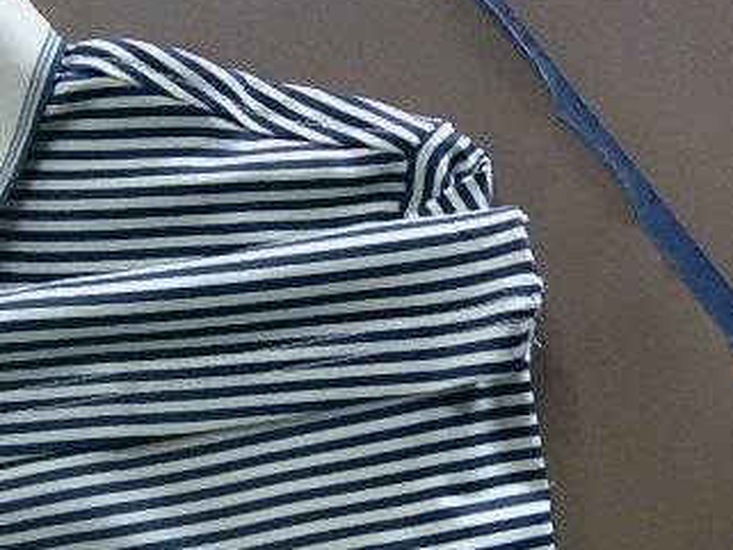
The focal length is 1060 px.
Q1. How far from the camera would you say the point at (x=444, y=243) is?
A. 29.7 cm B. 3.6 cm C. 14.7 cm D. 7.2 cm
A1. A. 29.7 cm

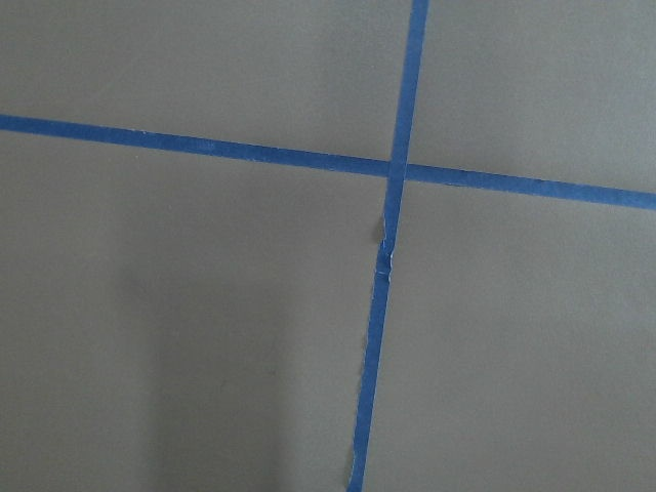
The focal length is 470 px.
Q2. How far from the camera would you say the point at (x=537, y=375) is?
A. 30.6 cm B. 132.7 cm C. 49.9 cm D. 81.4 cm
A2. A. 30.6 cm

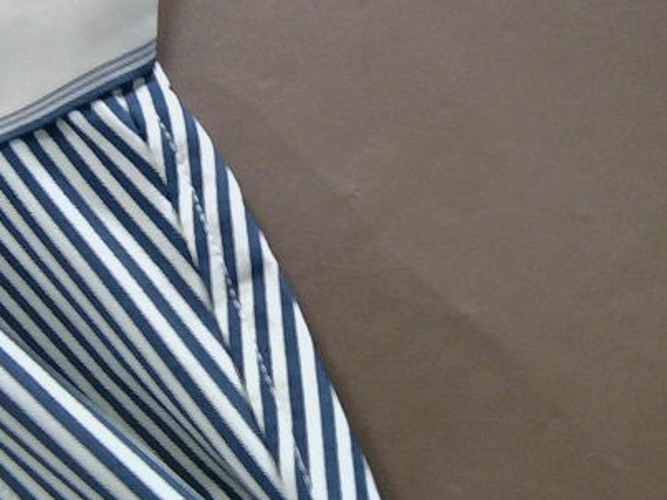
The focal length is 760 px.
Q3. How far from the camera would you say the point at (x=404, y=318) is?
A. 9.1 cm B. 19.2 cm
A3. B. 19.2 cm

